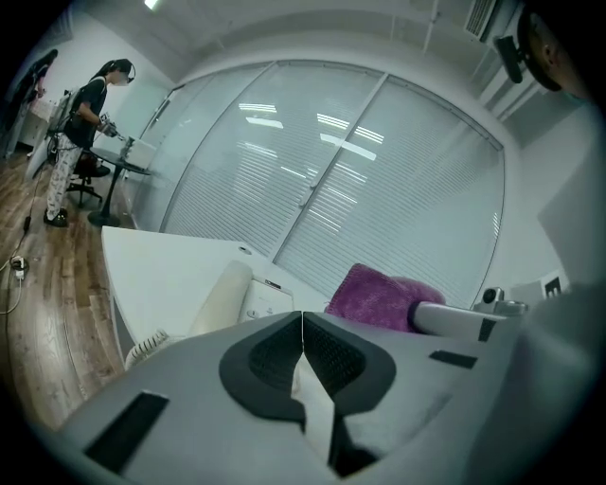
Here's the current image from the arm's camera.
| pixel (274, 285) farther than the phone near (260, 298) by | 2.2 inches |
| farther object (pixel (285, 197) | the cloth near (378, 295)) | Pixel (285, 197) |
| pixel (252, 143) range from camera | 31.9 inches |
| nearer to lens (pixel (198, 278) / pixel (365, 217)) | Pixel (198, 278) |
| straight-line distance the phone near (260, 298) to the cloth near (378, 295) | 8.5 inches |
| pixel (401, 271) camera depth | 23.2 inches |
| distance pixel (365, 217) to pixel (401, 271) | 12.2 inches |
